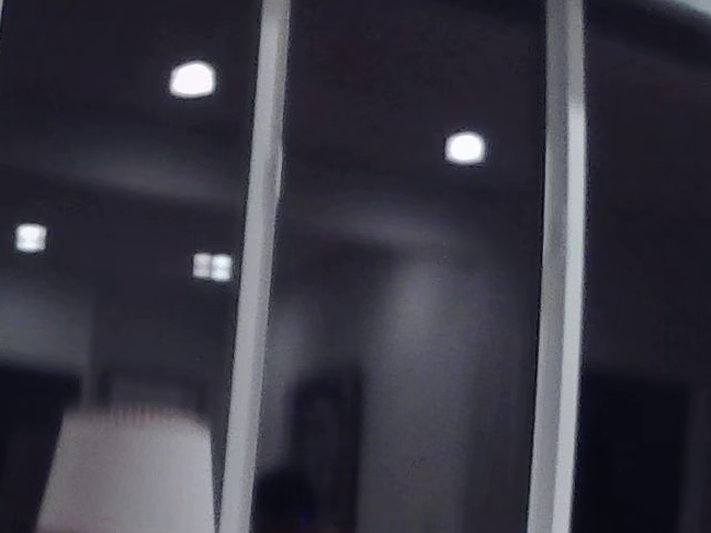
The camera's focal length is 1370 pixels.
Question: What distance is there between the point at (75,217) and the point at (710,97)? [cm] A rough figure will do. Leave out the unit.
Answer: 117

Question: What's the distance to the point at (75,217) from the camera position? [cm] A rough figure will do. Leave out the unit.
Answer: 188

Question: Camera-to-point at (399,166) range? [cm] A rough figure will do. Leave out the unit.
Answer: 209

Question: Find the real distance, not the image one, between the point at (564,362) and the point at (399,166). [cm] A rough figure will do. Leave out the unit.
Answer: 41

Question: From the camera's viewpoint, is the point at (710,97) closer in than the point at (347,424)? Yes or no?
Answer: No.

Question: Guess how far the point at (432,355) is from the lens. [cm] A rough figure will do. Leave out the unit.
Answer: 207

